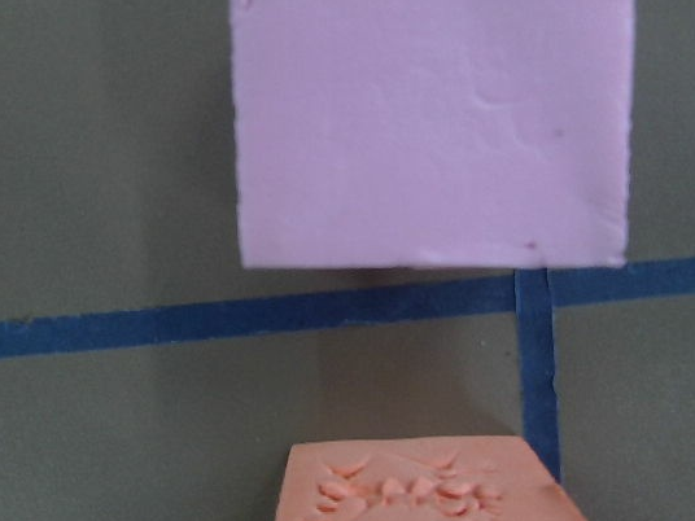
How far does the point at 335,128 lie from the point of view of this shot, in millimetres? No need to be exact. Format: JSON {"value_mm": 94}
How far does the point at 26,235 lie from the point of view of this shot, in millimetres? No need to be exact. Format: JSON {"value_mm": 153}
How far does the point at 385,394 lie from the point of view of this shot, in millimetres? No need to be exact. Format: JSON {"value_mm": 159}
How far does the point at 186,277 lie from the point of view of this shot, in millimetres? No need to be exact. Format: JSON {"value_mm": 155}
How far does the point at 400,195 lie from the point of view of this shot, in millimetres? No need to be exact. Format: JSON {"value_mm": 96}
